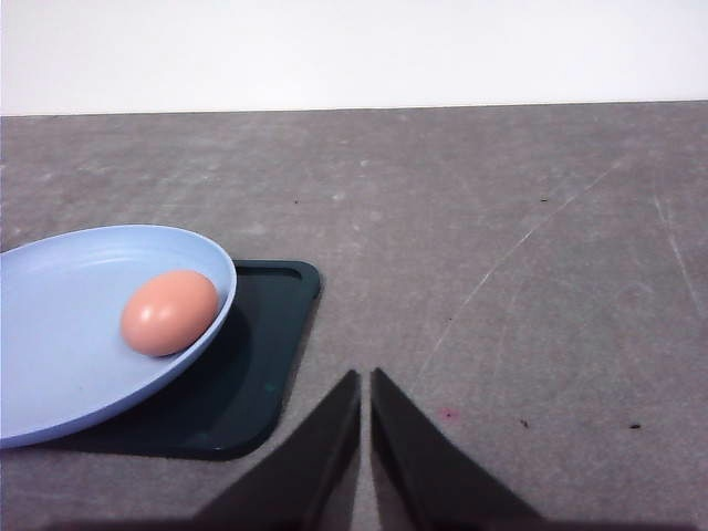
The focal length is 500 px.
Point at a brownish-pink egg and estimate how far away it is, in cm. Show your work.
Pixel: (170, 310)
Edge pixels: (133, 347), (203, 277)
Size in the image = sqrt((203 - 133)^2 + (347 - 277)^2) = 99 px
Physical size ≈ 5.4 cm
Depth = focal length * physical size / size in the image = 500 * 5.4 / 99 = 27.3 cm
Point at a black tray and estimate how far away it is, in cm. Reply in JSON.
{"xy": [217, 412], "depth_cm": 26.2}
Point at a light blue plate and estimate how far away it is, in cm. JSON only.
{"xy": [72, 375], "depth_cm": 28.6}
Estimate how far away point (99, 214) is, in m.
0.47
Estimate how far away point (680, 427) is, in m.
0.25
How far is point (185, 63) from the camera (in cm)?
69.2
